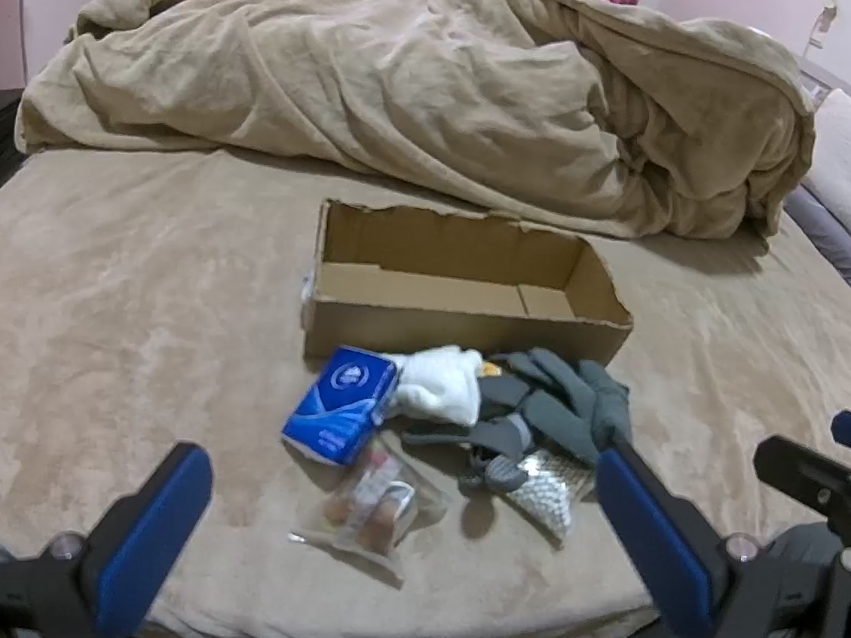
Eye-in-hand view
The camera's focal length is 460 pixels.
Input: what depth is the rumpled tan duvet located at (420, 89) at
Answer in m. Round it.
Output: 0.50 meters
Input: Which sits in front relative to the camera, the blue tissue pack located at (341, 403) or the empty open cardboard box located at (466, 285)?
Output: The blue tissue pack
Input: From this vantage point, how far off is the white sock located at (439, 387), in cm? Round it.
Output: 28 centimeters
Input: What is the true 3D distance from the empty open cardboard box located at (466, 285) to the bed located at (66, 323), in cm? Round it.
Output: 36 centimeters
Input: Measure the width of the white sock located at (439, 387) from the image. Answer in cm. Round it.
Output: 5 centimeters
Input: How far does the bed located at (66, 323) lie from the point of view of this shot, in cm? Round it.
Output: 31 centimeters
